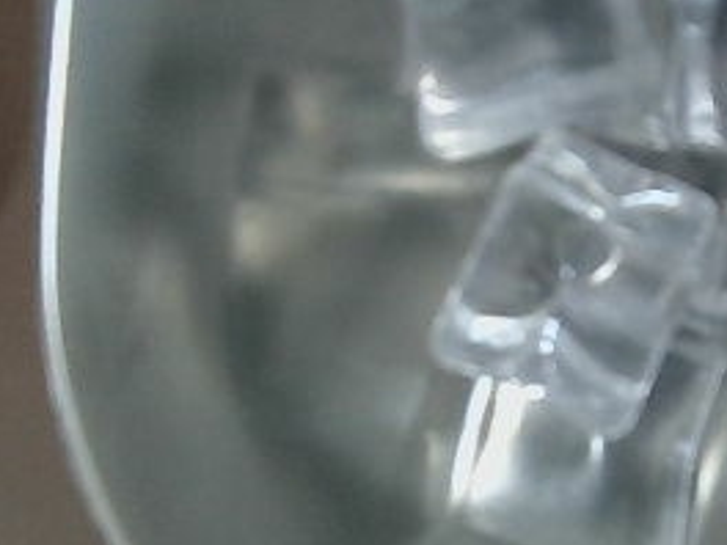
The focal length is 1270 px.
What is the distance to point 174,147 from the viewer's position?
17.4 cm

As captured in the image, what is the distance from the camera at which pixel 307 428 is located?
176 millimetres

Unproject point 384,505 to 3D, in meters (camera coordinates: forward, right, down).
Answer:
(0.174, 0.003, 0.032)

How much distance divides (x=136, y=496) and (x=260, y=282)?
42mm

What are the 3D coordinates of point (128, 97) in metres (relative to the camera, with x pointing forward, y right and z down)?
(0.166, -0.029, -0.022)

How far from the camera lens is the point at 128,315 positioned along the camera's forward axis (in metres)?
0.16

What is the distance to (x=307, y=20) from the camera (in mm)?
192

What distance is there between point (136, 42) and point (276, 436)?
54mm

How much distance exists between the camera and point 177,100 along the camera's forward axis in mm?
174

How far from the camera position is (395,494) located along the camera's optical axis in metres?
0.18

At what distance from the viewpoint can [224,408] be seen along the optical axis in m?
0.17

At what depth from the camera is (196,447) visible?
6.39 inches

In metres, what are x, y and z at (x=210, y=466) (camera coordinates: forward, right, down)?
(0.162, -0.019, 0.024)

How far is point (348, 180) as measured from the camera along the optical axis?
0.20 m
